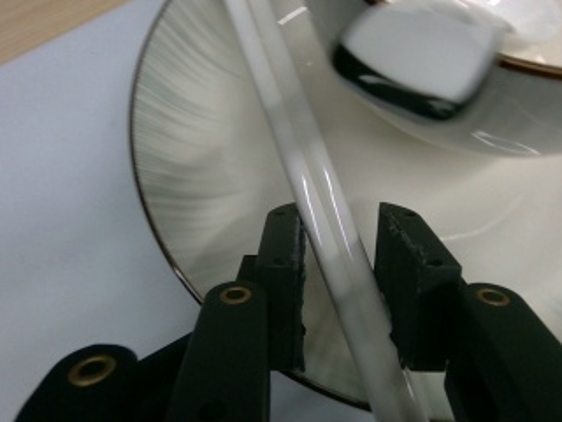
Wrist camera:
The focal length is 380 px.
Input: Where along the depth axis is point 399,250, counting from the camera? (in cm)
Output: about 7.9 centimetres
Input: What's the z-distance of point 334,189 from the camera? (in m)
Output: about 0.093 metres
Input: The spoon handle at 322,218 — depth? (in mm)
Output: about 90 millimetres
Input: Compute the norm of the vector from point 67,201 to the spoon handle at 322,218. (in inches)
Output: about 4.0 inches
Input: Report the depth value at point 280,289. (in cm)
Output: about 7.3 centimetres
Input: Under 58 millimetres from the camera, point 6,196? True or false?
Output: false
